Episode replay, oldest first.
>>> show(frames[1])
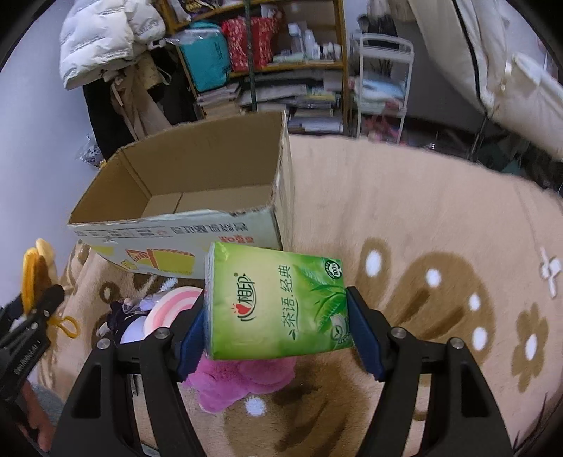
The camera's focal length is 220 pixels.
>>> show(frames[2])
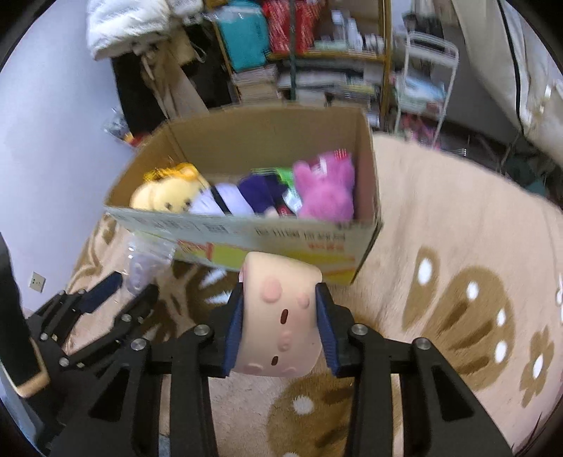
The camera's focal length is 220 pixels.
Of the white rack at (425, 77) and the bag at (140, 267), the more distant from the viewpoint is the white rack.
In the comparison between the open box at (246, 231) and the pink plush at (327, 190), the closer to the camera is the open box.
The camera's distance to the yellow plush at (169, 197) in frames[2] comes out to 21.1 centimetres.
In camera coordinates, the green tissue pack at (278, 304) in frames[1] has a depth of 8.8 centimetres.
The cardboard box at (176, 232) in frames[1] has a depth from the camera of 14.2 centimetres.
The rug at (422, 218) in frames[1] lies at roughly 23.4 centimetres from the camera.
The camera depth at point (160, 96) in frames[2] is 73.1 centimetres.
